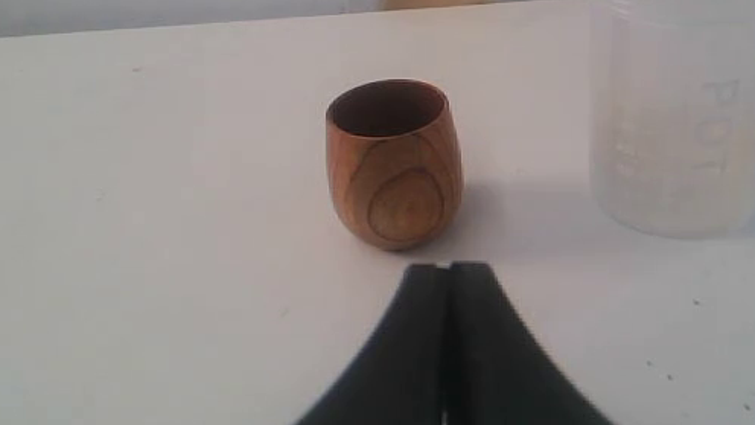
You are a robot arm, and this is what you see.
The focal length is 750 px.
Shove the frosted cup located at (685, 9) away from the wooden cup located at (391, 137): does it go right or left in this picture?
right
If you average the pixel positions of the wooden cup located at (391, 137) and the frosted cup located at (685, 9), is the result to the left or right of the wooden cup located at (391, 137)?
right
